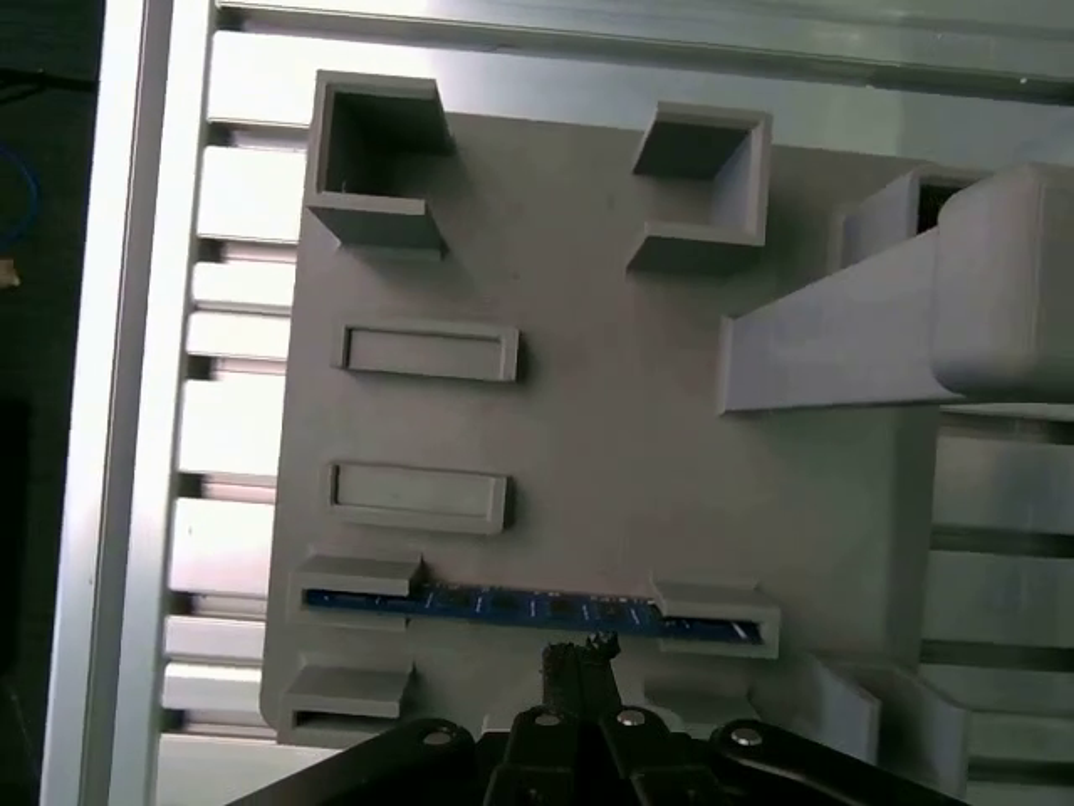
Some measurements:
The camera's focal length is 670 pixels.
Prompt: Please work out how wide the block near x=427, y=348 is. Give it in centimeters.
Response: 1.7cm.

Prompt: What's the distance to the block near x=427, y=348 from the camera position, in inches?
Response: 8.2in.

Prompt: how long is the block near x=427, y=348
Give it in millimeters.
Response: 56mm.

